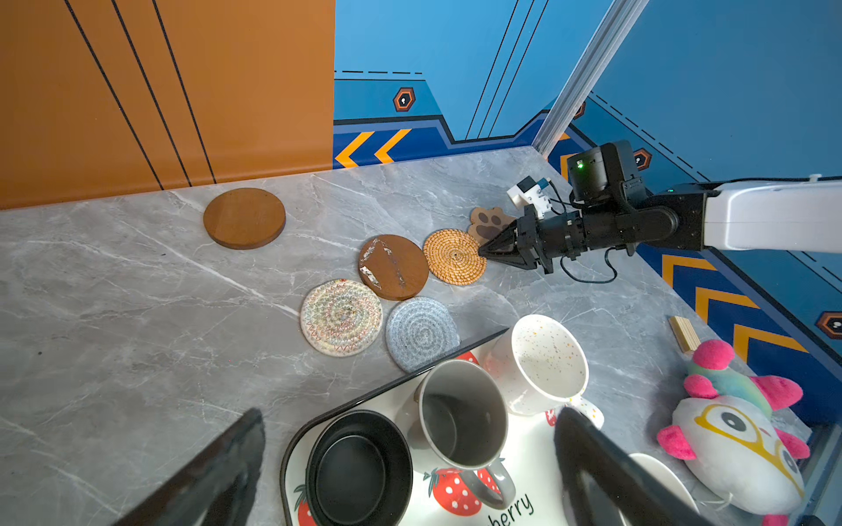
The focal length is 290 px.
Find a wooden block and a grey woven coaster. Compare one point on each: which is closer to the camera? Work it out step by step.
Wooden block: pixel (682, 329), depth: about 50.9 cm
Grey woven coaster: pixel (422, 335), depth: about 40.4 cm
Comparison: 40.4 < 50.9
Answer: grey woven coaster
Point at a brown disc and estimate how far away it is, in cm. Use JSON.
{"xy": [247, 214], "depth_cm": 44.2}
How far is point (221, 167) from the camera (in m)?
0.489
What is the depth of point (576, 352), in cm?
33.8
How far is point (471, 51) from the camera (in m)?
0.543
